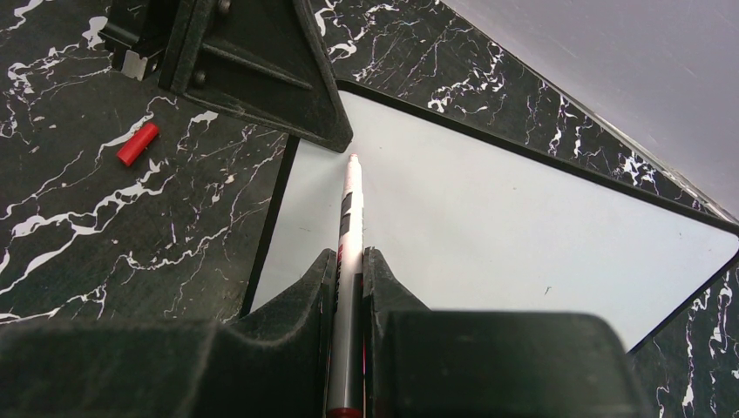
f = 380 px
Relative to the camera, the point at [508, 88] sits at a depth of 51.1 centimetres.
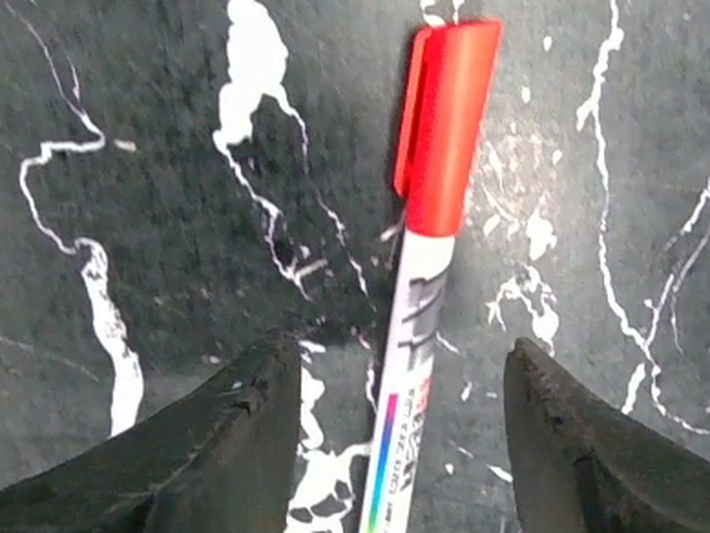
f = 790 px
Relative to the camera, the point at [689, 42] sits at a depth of 15.2 centimetres.
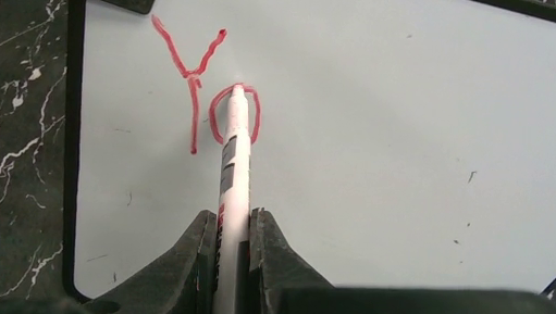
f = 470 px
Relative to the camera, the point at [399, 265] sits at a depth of 27.4 centimetres.
